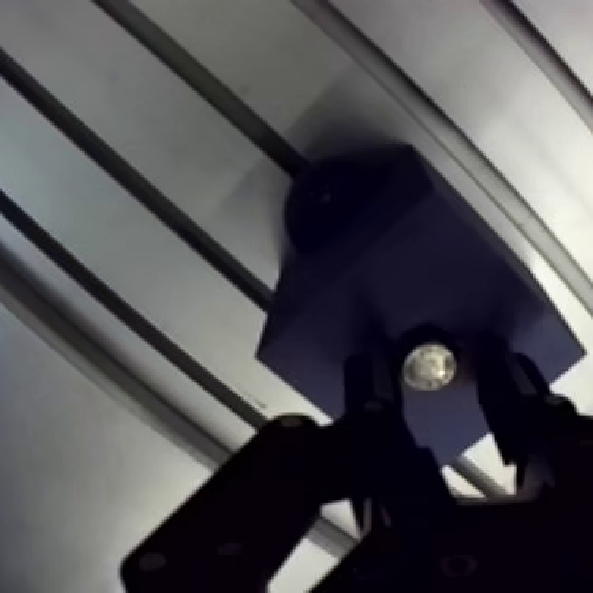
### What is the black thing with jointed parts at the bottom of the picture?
A robot gripper

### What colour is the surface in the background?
The surface in the background is silvery grey.

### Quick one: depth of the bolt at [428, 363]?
It's roughly 0.183 metres from the lens.

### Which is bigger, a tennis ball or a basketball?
A basketball

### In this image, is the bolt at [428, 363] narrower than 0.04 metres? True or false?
True

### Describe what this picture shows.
A black gripper reaches towards a dark bluish block with a shiny round piece on it, in front of a pale grey surface with dark grooves.

